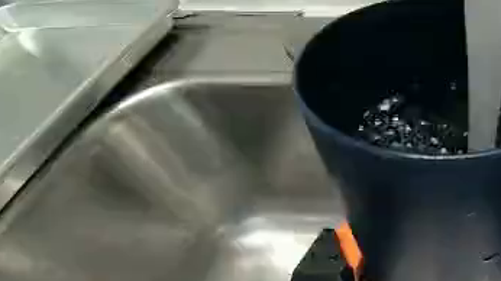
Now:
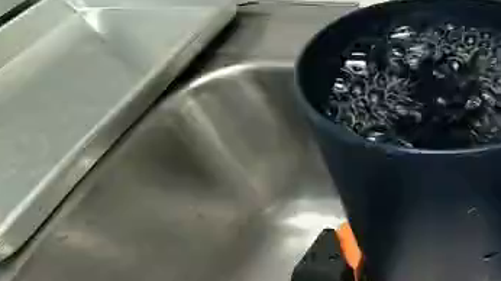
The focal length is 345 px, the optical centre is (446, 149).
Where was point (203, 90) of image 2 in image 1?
[135, 110]
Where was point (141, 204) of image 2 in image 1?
[69, 234]
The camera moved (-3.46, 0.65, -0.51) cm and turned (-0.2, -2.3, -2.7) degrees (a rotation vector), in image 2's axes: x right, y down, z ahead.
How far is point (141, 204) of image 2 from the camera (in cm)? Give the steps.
Same point in image 1: (69, 234)
Lens distortion: too large to triangulate
Estimated depth: about 26.6 cm
